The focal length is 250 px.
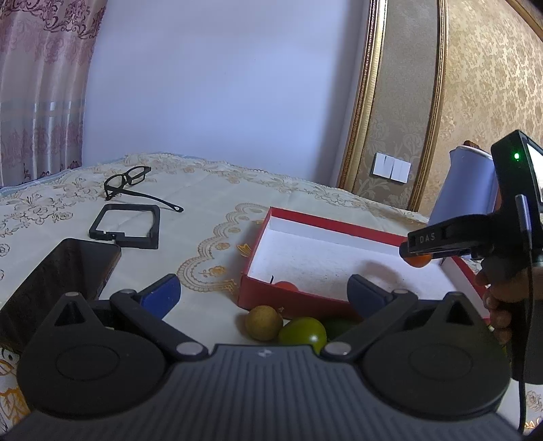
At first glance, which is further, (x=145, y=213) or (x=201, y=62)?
(x=201, y=62)

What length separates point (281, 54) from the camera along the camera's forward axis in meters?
0.879

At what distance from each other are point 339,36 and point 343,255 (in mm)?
975

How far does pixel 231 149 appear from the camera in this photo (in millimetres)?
1010

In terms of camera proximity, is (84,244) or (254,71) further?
(254,71)

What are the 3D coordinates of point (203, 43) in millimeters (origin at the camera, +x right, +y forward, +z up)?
(-253, 857, 713)

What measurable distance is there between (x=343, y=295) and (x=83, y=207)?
0.380 m

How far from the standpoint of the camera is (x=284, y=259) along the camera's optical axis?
0.986 feet

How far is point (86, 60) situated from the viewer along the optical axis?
32.26 inches

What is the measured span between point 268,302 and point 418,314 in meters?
0.139

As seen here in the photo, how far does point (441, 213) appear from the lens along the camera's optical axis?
45.7 cm

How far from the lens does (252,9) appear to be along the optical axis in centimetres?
80.4

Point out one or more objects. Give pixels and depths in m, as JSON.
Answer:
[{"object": "green fruit", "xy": [304, 334], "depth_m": 0.160}, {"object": "tan fruit", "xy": [264, 322], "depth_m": 0.173}]

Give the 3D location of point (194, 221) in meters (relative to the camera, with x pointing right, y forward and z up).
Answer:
(-0.101, 0.359, -0.010)

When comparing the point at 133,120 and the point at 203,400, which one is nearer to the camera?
the point at 203,400

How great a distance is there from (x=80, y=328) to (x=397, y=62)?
115.5cm

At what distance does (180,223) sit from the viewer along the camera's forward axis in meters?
0.343

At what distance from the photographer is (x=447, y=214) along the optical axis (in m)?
0.442
